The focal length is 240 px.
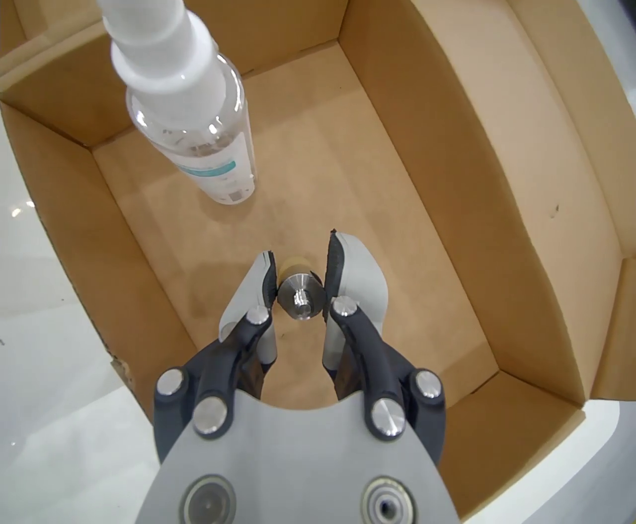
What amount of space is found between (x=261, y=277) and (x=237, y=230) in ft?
0.241

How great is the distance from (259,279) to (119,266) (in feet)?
0.297

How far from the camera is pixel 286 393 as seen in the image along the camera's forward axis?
171 mm

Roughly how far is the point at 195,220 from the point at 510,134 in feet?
0.688

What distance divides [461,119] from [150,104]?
0.151m

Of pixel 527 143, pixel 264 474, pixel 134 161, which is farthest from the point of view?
pixel 134 161

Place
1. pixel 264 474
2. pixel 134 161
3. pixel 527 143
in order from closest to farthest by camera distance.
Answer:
pixel 264 474, pixel 527 143, pixel 134 161

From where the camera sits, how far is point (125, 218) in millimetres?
162

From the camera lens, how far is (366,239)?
182mm

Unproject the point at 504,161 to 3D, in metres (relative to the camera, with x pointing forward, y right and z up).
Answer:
(0.126, 0.108, 0.051)

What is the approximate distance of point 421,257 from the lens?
188 millimetres

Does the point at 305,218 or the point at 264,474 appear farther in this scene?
the point at 305,218

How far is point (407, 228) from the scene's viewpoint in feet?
0.612

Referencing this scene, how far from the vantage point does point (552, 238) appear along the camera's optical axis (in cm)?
13.8

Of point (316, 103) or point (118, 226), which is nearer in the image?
point (118, 226)

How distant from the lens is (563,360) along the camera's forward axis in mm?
140

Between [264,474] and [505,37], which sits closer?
[264,474]

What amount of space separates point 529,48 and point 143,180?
353mm

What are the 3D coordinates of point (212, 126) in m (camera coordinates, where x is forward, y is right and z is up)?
(0.079, -0.033, 0.042)

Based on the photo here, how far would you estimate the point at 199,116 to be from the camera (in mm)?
73

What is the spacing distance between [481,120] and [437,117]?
0.027m

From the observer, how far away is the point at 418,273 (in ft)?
0.614

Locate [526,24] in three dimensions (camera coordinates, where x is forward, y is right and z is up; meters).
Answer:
(0.201, 0.214, 0.224)
